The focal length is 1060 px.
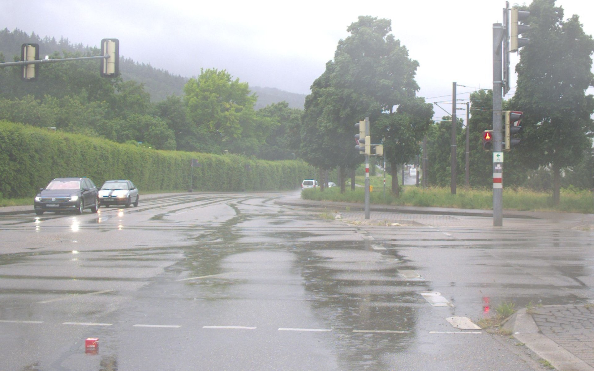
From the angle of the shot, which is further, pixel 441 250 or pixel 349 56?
pixel 349 56

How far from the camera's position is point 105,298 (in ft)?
41.7

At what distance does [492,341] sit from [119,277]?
7.36m

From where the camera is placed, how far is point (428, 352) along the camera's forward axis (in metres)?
8.91

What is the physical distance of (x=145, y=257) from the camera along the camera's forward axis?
18844 mm

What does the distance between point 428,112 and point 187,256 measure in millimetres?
36027

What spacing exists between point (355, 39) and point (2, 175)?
18917mm

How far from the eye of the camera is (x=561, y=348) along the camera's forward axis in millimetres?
9072

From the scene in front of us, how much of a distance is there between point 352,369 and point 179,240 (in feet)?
50.8

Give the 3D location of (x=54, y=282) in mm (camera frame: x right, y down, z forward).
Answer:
(-3301, 1371, 14551)

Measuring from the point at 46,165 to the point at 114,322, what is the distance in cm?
4693

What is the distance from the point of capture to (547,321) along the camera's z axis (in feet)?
33.0

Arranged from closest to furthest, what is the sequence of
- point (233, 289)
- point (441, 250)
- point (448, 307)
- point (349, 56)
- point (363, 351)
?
point (363, 351) → point (448, 307) → point (233, 289) → point (441, 250) → point (349, 56)

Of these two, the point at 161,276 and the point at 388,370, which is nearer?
the point at 388,370

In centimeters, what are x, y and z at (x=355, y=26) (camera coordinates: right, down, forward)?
(314, -799, 5474)

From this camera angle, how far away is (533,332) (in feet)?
32.0

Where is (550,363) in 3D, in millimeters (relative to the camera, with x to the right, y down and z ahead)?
(2042, 1442, 8464)

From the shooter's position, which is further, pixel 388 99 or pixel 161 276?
pixel 388 99

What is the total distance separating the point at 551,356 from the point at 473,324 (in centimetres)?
196

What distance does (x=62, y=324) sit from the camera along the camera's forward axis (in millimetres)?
10559

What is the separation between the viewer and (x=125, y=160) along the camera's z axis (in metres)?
79.9

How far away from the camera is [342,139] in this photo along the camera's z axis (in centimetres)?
5457

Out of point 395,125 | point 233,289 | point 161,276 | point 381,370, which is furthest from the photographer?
point 395,125
